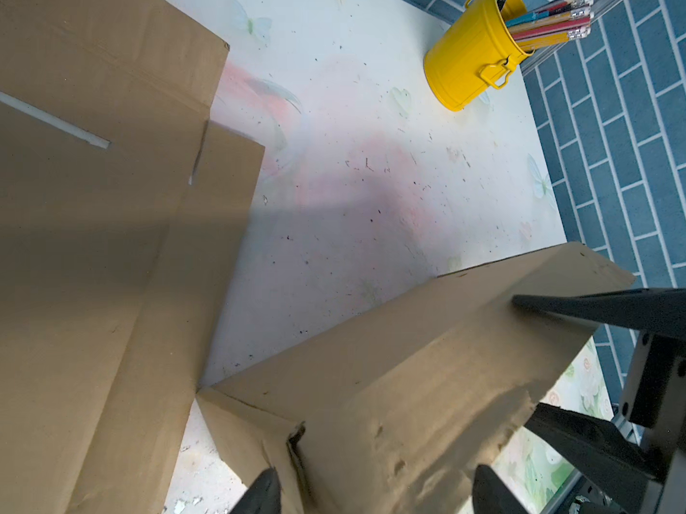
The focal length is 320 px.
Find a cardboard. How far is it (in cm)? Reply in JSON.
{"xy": [72, 301], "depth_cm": 20.4}
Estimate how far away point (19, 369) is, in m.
0.185
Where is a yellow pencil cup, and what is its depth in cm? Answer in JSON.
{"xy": [471, 62], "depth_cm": 42.7}
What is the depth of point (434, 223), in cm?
42.6
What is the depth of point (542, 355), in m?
0.171
